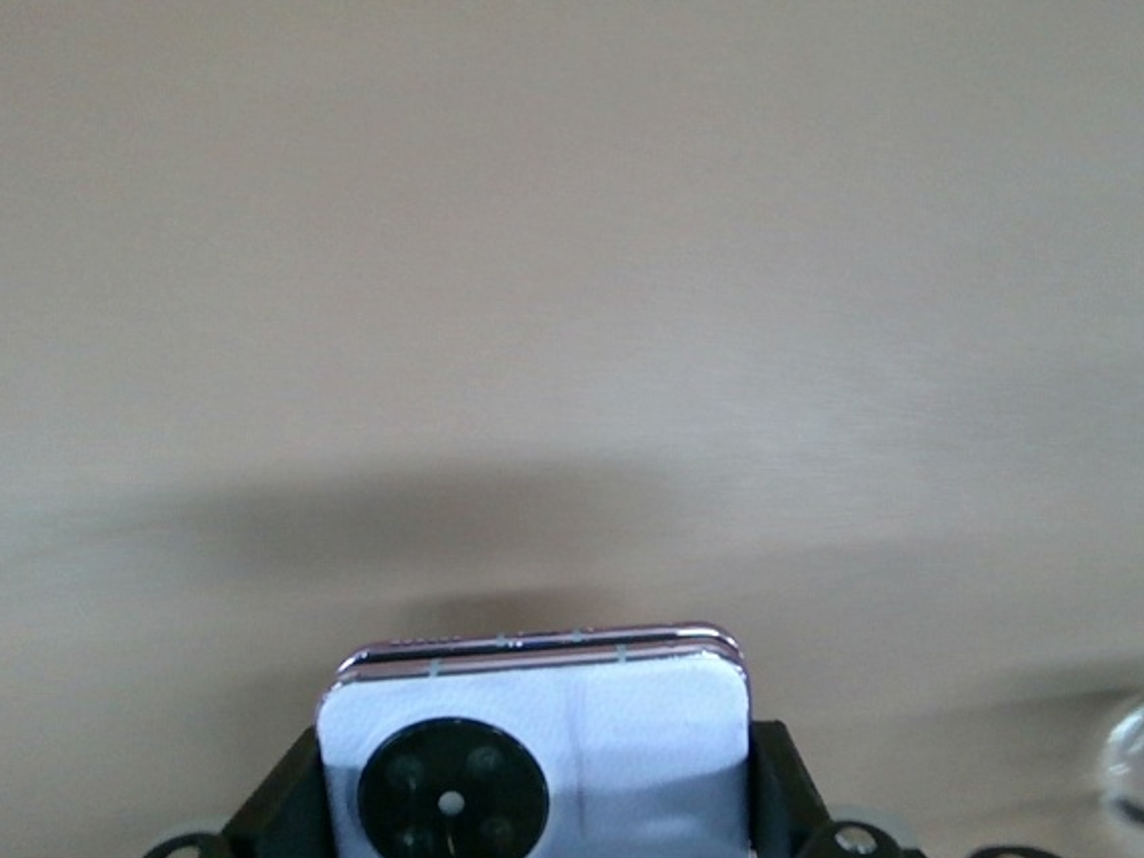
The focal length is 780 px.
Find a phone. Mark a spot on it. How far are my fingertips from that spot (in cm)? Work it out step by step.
Where the fingertips would meet: pixel (546, 745), depth ≈ 16.4 cm
Phone: pixel (537, 786), depth ≈ 13.0 cm
Ahead = object depth - fingertip depth = 13.0 - 16.4 = -3.4 cm
Right of the fingertips ≈ 0.1 cm
Down from the fingertips ≈ -0.5 cm
Straight-line distance = sqrt(ahead^2 + right^2 + down^2) = sqrt((-3.4)^2 + 0.1^2 + (-0.5)^2) = 3.4 cm
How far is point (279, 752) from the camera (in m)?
0.238
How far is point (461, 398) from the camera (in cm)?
24.1
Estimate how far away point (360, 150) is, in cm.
24.3
